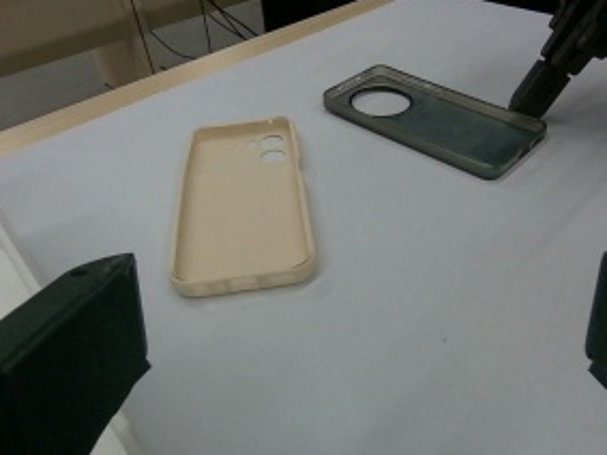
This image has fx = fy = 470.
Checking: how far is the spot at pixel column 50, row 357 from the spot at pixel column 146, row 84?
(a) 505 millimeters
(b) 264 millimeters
a
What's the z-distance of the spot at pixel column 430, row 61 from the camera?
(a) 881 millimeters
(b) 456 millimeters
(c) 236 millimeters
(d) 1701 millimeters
b
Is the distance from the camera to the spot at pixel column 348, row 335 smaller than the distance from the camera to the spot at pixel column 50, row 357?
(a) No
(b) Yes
a
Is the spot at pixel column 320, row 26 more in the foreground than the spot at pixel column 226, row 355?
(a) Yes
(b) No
b
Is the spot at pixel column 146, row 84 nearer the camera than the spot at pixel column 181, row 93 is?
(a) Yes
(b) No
b
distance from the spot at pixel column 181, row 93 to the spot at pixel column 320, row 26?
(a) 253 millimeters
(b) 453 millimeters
a
